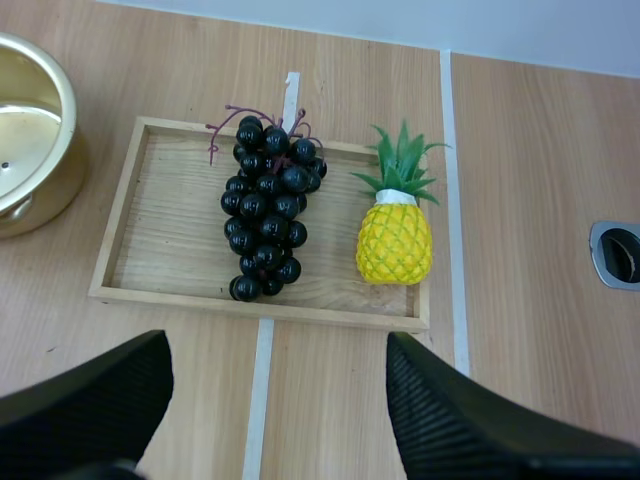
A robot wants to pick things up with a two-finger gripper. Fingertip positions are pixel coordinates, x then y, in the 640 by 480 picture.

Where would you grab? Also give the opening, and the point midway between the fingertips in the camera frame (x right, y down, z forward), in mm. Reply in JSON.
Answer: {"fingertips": [[210, 208], [318, 223]], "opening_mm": 88, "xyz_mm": [-46, -22, 314]}

